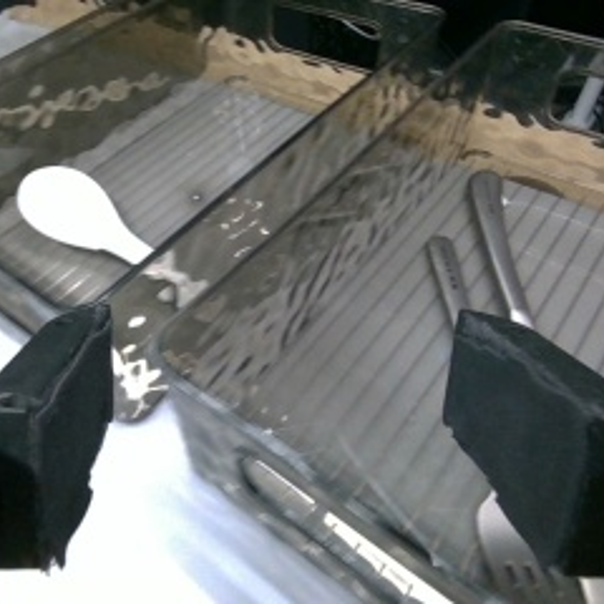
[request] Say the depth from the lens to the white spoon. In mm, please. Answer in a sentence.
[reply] The camera depth at the white spoon is 297 millimetres.
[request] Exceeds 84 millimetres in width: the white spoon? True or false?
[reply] False
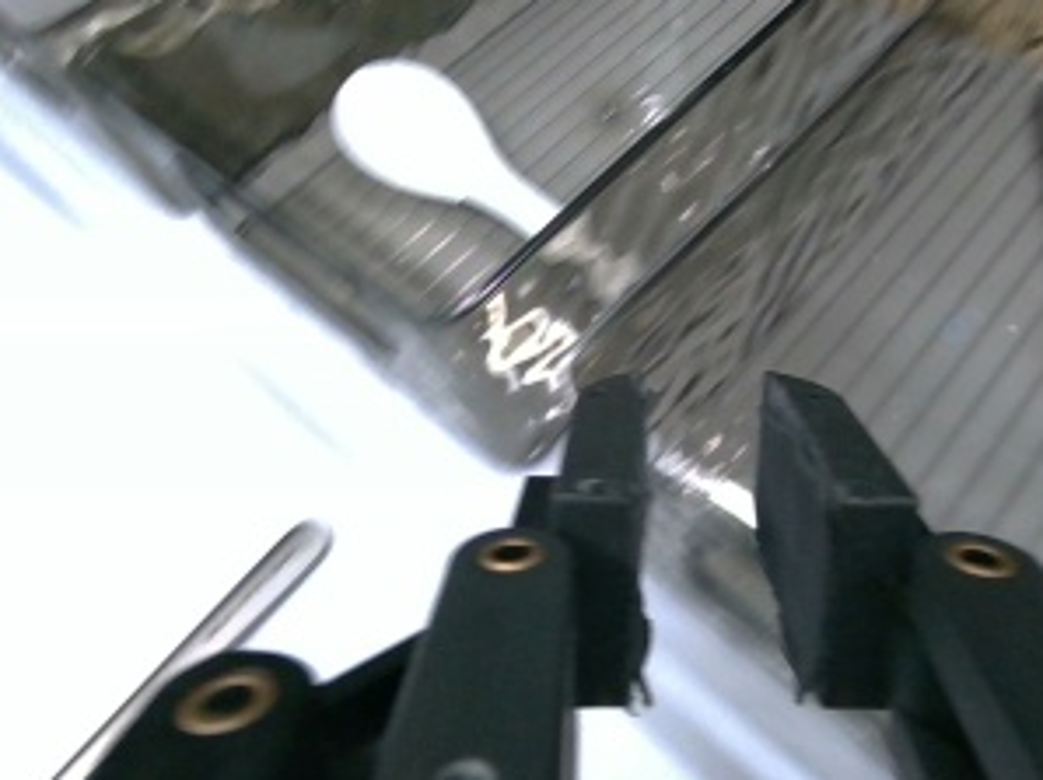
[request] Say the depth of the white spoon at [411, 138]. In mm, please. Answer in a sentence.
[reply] The camera depth at the white spoon at [411, 138] is 263 millimetres.
